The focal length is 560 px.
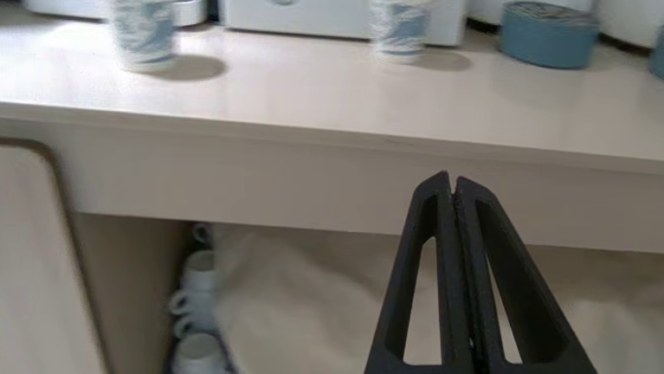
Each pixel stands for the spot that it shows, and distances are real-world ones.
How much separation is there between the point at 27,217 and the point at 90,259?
0.070 metres

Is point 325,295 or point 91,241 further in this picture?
point 325,295

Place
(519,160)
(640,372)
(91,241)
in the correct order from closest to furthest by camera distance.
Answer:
1. (519,160)
2. (91,241)
3. (640,372)

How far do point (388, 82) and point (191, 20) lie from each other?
0.819ft

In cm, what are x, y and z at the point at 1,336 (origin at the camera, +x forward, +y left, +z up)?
(61.1, 33.1, -15.2)

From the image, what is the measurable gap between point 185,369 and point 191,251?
17.7 cm

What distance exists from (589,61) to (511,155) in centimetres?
28.6

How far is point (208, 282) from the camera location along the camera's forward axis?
806 millimetres

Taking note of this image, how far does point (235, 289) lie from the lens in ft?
2.547

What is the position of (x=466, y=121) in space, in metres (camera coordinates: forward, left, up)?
(0.506, -0.122, 0.059)

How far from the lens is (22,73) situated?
0.539 metres

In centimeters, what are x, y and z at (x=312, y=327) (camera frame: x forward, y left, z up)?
(75.1, 2.4, -18.5)

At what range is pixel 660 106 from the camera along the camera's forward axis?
0.571 meters

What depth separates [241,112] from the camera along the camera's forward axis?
1.612 ft

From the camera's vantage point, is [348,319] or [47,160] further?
[348,319]

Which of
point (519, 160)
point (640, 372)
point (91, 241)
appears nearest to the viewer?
point (519, 160)

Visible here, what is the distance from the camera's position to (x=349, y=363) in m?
0.746

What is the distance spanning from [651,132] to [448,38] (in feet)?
0.874

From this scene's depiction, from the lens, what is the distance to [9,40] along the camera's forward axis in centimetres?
60.8

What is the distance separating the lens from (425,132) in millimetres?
479

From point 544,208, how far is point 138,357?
0.516 meters

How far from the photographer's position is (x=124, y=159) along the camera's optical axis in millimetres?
508
